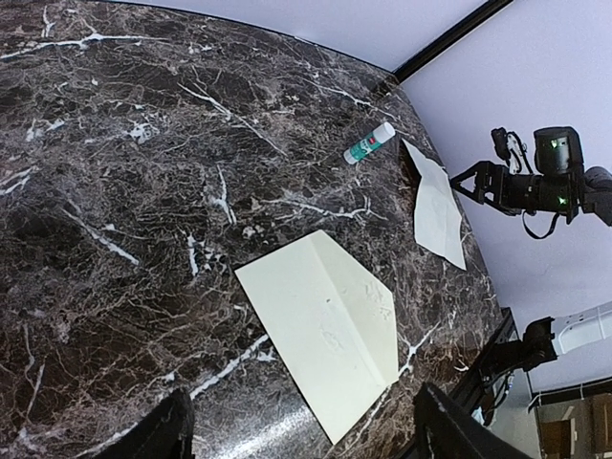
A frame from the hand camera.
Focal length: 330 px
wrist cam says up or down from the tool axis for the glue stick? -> Up.
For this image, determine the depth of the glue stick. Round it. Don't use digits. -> Forty-five centimetres.
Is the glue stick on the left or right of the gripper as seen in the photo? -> Right.
